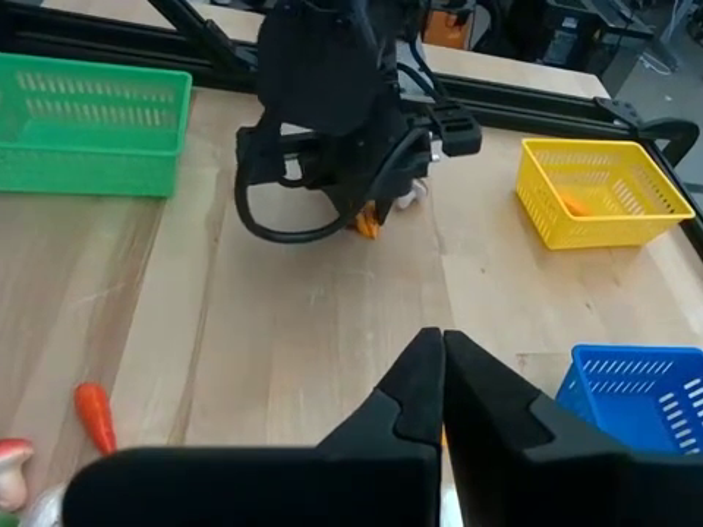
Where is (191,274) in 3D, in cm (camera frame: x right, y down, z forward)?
(-11.9, 0.8, 37.0)

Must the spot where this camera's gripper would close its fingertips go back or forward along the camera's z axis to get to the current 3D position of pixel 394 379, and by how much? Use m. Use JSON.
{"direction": "back", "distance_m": 0.030}

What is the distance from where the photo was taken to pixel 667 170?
541 millimetres

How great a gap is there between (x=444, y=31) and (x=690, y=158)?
1486 millimetres

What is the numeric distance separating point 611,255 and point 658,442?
194mm

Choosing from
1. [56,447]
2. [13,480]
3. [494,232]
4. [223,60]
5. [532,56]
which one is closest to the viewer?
[13,480]

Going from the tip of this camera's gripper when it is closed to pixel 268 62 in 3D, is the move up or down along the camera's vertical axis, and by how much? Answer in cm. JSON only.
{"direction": "up", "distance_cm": 11.7}

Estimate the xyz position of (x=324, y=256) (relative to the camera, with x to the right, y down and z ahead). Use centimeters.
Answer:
(-2.1, -0.5, 40.0)

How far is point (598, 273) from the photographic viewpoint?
43.6cm

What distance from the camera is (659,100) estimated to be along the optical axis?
2641mm

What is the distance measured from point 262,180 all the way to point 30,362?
18.3cm

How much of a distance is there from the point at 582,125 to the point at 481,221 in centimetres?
24.1

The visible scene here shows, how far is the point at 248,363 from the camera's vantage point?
331mm

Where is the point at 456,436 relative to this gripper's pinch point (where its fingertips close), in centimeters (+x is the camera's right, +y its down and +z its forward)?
(-0.3, 1.3, -2.1)

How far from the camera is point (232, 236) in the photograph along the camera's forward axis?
39.9 centimetres

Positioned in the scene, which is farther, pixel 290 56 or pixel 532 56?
pixel 532 56

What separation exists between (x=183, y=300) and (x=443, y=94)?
1.281 feet

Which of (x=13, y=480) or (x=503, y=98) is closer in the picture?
(x=13, y=480)

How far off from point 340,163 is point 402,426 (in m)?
0.276

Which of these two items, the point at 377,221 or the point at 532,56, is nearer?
the point at 377,221

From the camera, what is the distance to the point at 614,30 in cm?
178.0

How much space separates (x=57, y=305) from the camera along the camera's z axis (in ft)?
1.114

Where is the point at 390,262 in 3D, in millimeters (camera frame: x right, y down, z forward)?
(34, -1, 406)

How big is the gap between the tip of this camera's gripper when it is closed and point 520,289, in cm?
32.8

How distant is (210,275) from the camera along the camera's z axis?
1.221 feet

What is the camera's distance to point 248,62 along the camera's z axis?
20.06 inches

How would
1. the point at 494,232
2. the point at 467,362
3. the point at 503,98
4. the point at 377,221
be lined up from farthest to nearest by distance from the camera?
1. the point at 503,98
2. the point at 494,232
3. the point at 377,221
4. the point at 467,362
